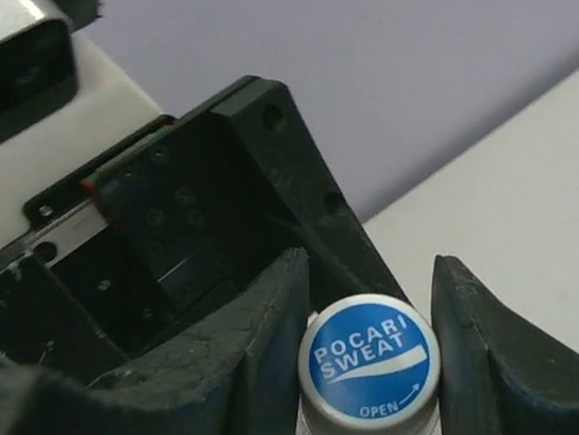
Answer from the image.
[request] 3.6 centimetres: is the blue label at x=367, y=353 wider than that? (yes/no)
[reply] no
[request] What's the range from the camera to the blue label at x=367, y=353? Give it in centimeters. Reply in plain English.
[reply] Measured from the camera, the blue label at x=367, y=353 is 12.4 centimetres away.
